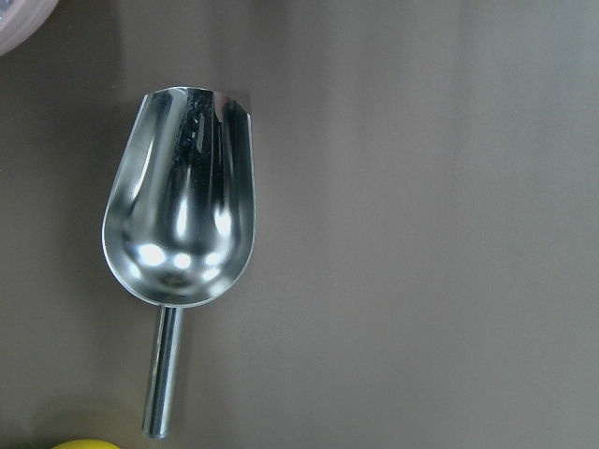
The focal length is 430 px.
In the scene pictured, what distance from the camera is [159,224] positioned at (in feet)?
0.94

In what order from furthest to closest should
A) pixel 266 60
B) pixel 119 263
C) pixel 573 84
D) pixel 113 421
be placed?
pixel 113 421 > pixel 573 84 > pixel 266 60 > pixel 119 263

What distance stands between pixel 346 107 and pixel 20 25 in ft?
0.66

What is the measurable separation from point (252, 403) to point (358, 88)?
0.27 m

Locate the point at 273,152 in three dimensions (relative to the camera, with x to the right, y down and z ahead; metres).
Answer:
(-0.020, -0.052, 0.317)

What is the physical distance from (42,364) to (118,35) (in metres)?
0.25

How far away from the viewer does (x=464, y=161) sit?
33.2 centimetres

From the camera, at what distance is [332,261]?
0.34 m

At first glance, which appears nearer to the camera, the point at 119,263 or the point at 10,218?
the point at 119,263

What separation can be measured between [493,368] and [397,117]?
9.16 inches

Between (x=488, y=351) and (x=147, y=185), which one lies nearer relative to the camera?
(x=147, y=185)

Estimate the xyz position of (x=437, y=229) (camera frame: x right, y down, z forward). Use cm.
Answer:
(10.8, 0.5, 34.3)

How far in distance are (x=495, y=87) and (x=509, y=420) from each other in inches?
11.44

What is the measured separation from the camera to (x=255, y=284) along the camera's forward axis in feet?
1.11

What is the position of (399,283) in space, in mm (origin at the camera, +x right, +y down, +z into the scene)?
(79, 49, 350)

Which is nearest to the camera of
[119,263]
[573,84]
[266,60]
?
[119,263]

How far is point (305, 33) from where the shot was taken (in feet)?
0.99

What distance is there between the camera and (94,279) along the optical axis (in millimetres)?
325

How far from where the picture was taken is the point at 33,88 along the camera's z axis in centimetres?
29.2

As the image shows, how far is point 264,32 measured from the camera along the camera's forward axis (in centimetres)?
29.9

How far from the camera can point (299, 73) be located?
1.006ft

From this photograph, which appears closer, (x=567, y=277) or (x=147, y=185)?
(x=147, y=185)

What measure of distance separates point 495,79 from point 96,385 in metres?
0.39
